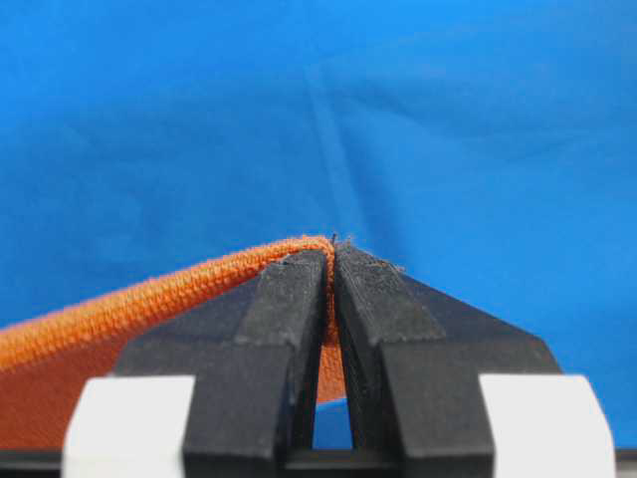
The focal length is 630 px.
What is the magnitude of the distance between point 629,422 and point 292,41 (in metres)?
0.259

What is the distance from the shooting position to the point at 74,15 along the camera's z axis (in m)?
0.388

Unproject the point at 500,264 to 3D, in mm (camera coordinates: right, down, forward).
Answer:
(92, 14, 301)

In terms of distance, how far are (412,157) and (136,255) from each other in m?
0.150

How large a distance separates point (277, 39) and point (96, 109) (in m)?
0.111

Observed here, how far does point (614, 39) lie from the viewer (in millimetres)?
341

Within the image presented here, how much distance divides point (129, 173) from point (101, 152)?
0.023m

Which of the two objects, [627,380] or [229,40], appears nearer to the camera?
[627,380]

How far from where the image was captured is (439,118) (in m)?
0.334

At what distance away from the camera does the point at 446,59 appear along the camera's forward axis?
0.348 metres

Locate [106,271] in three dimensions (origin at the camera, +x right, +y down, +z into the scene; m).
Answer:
(-0.103, 0.019, 0.323)

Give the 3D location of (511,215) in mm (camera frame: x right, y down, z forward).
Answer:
(100, -9, 310)

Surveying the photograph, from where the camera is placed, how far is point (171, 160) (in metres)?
0.343

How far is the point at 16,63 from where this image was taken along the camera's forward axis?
0.380 m

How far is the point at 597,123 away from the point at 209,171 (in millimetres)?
203

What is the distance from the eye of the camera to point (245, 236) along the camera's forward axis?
32.1 centimetres

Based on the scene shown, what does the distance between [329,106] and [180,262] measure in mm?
116

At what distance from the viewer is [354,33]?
14.22 inches

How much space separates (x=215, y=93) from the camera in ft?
1.168
